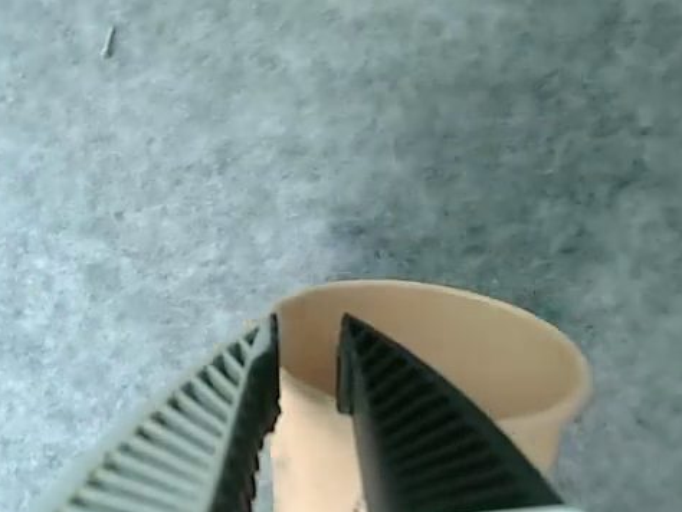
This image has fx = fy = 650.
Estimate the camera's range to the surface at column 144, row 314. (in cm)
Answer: Around 17.3 centimeters.
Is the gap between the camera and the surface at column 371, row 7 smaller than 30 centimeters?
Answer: Yes.
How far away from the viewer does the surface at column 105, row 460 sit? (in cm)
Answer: Around 9.1 centimeters.
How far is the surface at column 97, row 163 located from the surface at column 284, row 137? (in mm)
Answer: Around 48 millimeters.
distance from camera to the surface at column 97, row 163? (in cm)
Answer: Around 16.3 centimeters.
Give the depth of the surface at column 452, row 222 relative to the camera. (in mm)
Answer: Around 159 millimeters.
